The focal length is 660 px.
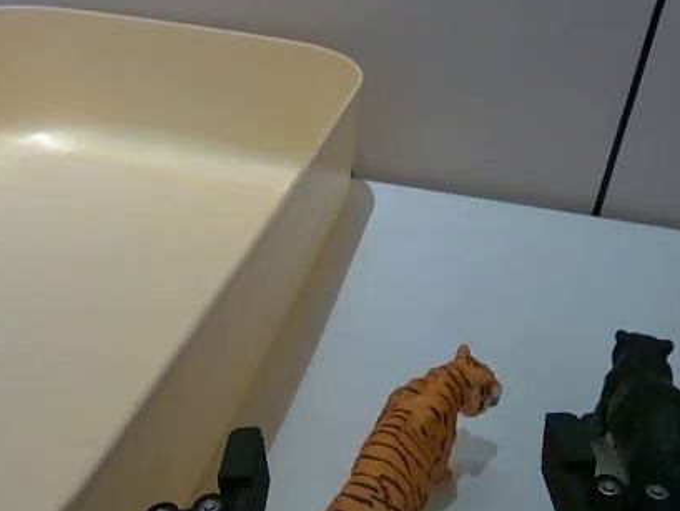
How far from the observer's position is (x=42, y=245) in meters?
0.361

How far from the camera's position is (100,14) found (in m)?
0.404

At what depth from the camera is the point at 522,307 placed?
32.9 cm

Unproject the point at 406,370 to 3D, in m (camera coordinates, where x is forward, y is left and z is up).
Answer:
(0.296, -0.031, -0.053)

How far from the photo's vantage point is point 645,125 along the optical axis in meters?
0.357

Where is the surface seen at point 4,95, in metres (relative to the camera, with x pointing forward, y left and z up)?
(0.418, 0.202, 0.096)

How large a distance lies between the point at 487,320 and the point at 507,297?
21mm

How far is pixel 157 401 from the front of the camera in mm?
179

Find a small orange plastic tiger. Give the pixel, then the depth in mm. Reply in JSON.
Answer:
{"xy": [433, 418], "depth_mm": 211}

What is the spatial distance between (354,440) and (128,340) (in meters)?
0.115

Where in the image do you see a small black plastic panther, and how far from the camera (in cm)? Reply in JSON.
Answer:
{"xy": [650, 415], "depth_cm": 20.2}

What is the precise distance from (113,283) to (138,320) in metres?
0.033

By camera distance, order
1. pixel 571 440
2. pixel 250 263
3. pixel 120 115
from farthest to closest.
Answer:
pixel 120 115, pixel 250 263, pixel 571 440

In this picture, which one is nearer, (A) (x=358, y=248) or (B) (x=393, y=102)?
(A) (x=358, y=248)

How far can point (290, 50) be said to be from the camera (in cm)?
37.9

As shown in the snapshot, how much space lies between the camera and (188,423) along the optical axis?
0.209 meters

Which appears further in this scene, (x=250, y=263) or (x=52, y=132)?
(x=52, y=132)

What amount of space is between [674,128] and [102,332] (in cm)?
31.6

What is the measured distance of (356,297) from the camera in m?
0.333
